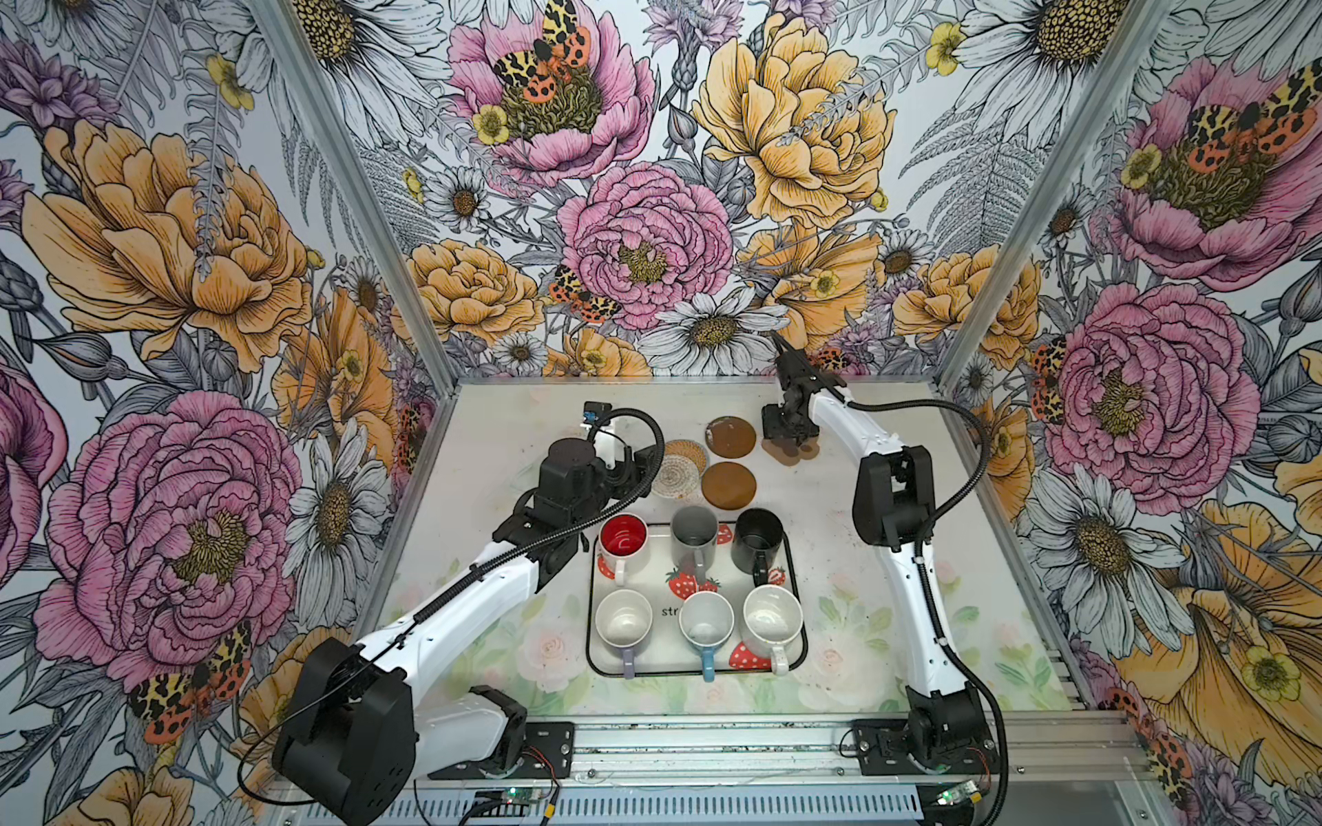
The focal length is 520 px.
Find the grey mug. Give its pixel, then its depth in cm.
(693, 529), 86.2 cm
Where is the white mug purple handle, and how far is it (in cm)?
(624, 618), 86.6 cm
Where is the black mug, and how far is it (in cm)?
(757, 537), 94.8 cm
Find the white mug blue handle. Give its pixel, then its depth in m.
(706, 621), 0.861 m
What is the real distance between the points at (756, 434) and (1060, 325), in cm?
58.2
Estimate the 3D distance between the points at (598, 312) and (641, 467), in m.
0.533
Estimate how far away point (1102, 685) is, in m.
0.827
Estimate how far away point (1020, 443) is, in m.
1.023
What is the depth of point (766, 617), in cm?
86.7
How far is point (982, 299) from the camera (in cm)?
110.2
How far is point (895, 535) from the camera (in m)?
0.692
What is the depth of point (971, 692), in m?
0.668
